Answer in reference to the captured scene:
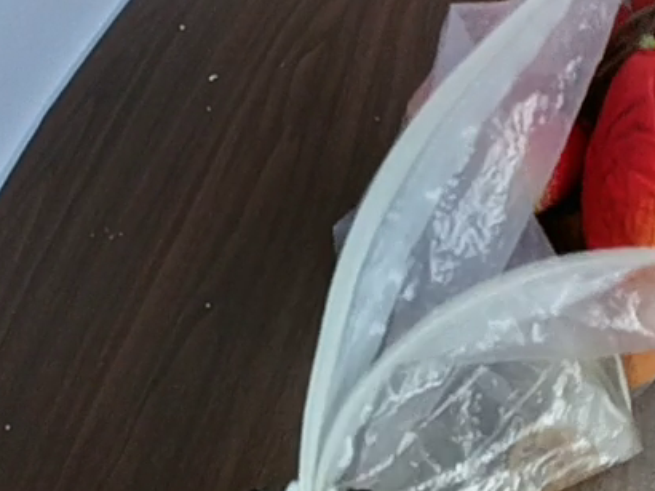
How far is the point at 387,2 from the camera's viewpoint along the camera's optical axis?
374 mm

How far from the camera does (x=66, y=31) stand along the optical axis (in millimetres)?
447

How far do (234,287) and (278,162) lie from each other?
8.4 cm

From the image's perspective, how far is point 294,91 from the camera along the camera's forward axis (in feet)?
1.148

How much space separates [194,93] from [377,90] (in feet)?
0.450

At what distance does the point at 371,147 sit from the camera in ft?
1.024

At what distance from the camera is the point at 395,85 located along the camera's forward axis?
0.331 meters

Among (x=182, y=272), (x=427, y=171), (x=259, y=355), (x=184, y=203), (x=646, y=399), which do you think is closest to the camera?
(x=427, y=171)

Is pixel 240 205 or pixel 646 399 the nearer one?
pixel 646 399

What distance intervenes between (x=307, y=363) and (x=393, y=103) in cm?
16.7

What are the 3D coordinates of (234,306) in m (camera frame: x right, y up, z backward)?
(-0.050, -0.033, -0.283)

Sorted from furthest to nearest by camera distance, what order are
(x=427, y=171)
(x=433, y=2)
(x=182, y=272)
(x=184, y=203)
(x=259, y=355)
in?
(x=433, y=2) > (x=184, y=203) > (x=182, y=272) > (x=259, y=355) > (x=427, y=171)

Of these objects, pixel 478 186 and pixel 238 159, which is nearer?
pixel 478 186

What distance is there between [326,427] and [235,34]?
0.370 metres

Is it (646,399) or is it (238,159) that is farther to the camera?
(238,159)

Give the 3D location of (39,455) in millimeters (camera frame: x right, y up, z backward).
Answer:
(-166, -123, -266)

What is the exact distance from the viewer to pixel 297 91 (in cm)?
34.9

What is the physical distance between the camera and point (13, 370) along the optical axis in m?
0.298

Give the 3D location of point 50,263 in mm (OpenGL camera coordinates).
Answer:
(-188, -13, -333)

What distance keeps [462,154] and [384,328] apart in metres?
0.037

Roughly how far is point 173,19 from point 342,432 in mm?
434

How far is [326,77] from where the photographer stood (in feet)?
1.146

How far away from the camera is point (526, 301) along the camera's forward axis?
9.9 centimetres
